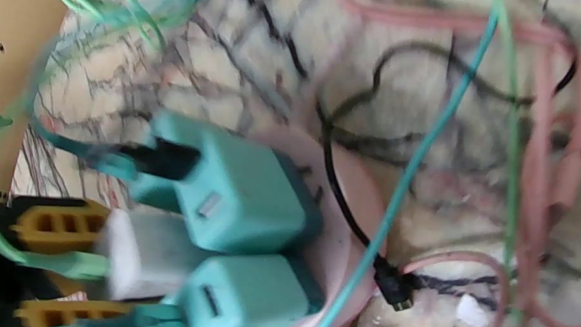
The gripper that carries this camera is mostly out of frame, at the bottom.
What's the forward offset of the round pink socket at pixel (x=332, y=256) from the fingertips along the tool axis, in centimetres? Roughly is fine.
~5 centimetres.

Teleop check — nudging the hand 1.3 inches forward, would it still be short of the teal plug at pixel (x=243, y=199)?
Yes.

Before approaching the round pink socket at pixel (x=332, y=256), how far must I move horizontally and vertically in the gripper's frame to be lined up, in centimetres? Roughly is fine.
Shift 3 centimetres right and 3 centimetres down.

